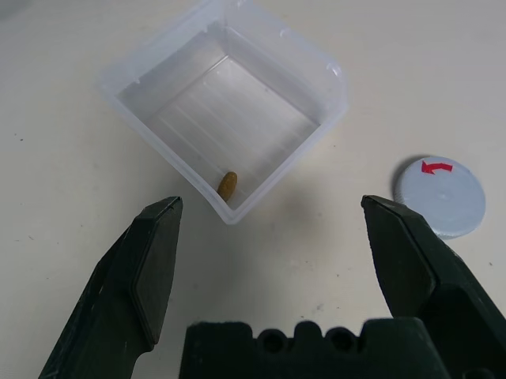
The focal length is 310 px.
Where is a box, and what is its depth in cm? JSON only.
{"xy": [225, 118], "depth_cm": 21.0}
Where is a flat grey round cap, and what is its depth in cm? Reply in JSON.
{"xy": [440, 197], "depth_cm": 18.4}
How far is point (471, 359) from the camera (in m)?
0.07
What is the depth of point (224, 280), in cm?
17.2
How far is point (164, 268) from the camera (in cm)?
9.9
